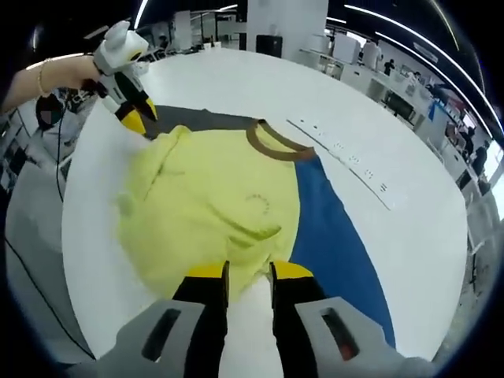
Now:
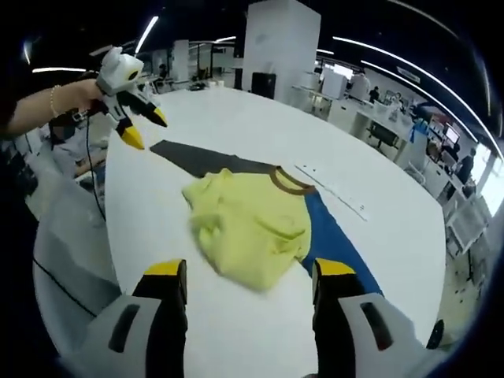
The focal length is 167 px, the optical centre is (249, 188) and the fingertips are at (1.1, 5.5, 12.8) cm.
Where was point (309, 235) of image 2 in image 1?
[295, 231]
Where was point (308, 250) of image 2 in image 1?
[289, 255]
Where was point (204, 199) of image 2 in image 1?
[143, 170]
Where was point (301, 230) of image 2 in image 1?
[276, 226]
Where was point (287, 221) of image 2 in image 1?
[257, 206]
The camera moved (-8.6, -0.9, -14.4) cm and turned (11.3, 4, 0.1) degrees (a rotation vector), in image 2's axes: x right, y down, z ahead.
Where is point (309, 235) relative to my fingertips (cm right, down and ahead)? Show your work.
Same point in image 1: (295, 231)
Lens distortion: too large to triangulate
Depth ≈ 33.0 cm
Right of the camera ≈ 12.9 cm
Down from the camera ≈ 10.0 cm
From the fingertips = (right, down, depth) - fingertips = (12.9, 10.0, 33.0) - (1.1, 5.5, 12.8) = (11.8, 4.5, 20.2) cm
Between the fingers? no
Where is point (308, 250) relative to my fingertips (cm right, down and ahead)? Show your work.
Same point in image 1: (289, 255)
Lens distortion: small
With the camera's turn undone = (289, 255) rotated by (-11.3, -4, -0.1) degrees = (281, 296)
Disparity in y = 296 - 250 = 46 px
Pixels from centre = 296 - 188 = 108 px
Depth = (focal length * move down - pixels from centre * move ahead) / disparity = (167 * (-0.9) - 108 * (-14.4)) / 46 = (-150.3 - (-1555.2)) / 46 = 1404.9 / 46 = 30.5 cm
Right of the camera ≈ 11.8 cm
Down from the camera ≈ 12.4 cm
From the fingertips = (right, down, depth) - fingertips = (11.8, 12.4, 30.5) - (1.1, 5.5, 12.8) = (10.7, 6.9, 17.7) cm
Between the fingers? no
